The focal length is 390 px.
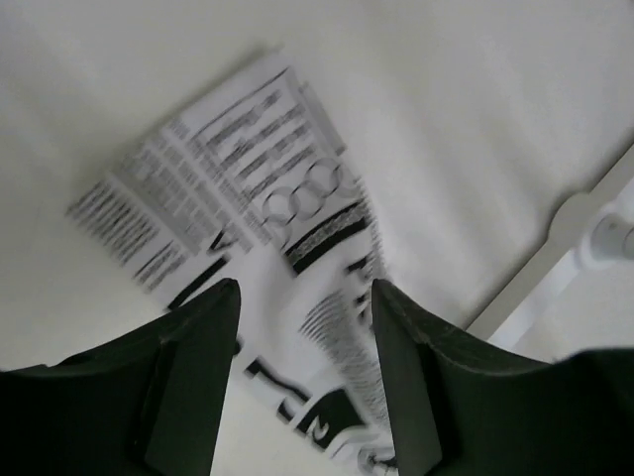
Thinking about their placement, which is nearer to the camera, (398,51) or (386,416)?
(398,51)

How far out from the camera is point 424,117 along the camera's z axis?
23.9 cm

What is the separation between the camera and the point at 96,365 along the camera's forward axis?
0.220ft

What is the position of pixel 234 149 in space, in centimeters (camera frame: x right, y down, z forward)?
(-4.5, -5.0, 20.4)

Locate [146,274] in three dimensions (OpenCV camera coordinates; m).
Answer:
(-0.091, 0.016, 0.203)

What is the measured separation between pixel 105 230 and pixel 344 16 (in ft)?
0.551

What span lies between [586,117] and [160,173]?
0.302 meters

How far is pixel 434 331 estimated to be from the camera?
0.090 meters

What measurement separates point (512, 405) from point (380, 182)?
0.199 metres

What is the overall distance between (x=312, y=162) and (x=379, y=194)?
0.048 m

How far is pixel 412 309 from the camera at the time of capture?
10.6 cm

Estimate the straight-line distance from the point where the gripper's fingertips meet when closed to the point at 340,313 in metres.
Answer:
0.106

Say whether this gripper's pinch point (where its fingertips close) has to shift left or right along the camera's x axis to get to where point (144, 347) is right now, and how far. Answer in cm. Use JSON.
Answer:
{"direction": "left", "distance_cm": 3.1}

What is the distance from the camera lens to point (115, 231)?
0.193 metres

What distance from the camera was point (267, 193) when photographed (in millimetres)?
216

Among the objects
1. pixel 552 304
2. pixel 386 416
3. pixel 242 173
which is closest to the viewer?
pixel 242 173

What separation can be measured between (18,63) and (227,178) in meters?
0.100

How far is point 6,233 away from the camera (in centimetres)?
17.7

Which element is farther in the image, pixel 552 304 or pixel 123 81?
pixel 552 304

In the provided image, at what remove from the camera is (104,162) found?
185 millimetres

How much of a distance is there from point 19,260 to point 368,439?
0.808ft

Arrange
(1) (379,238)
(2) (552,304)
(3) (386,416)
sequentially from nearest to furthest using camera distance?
(1) (379,238)
(3) (386,416)
(2) (552,304)

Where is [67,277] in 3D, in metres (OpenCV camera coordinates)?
(-0.125, 0.017, 0.190)

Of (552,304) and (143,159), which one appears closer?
(143,159)

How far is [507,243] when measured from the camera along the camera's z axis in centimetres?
28.6

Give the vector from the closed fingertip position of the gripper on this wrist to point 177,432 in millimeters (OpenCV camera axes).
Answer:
(-25, 25, -65)

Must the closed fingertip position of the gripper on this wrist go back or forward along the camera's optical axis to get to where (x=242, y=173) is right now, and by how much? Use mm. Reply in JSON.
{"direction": "forward", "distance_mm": 59}
